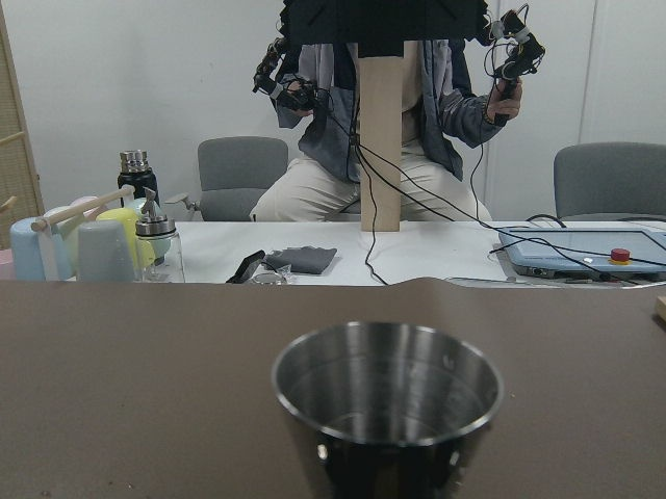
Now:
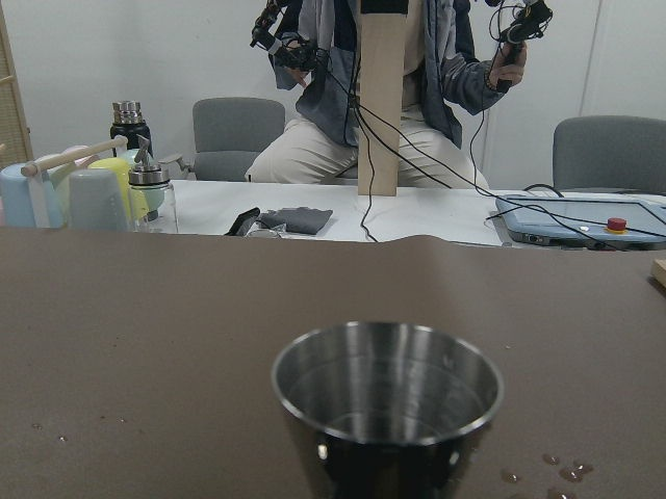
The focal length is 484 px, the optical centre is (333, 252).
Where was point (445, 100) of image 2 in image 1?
[445, 134]
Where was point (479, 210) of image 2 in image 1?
[482, 243]
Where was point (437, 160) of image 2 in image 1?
[438, 196]
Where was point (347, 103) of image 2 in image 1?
[348, 140]
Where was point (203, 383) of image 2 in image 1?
[210, 443]
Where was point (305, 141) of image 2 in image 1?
[308, 180]
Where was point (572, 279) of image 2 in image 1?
[577, 318]
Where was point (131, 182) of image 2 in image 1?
[138, 233]
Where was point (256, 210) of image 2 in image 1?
[261, 253]
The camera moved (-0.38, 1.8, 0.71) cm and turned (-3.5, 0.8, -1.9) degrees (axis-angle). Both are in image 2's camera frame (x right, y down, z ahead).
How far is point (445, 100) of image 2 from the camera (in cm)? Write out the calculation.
In image 1: (445, 134)
Lens distortion: small
With the camera's turn undone = (445, 134) rotated by (3.5, -0.8, 1.9) degrees = (444, 106)
Disparity in y = 106 − 100 = 6 px, too small to triangulate
Estimated depth ≈ 151.9 cm
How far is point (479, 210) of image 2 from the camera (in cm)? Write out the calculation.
In image 1: (482, 243)
Lens distortion: small
With the camera's turn undone = (482, 243) rotated by (3.5, -0.8, 1.9) degrees = (476, 218)
Disparity in y = 218 − 210 = 8 px, too small to triangulate
Estimated depth ≈ 105.3 cm
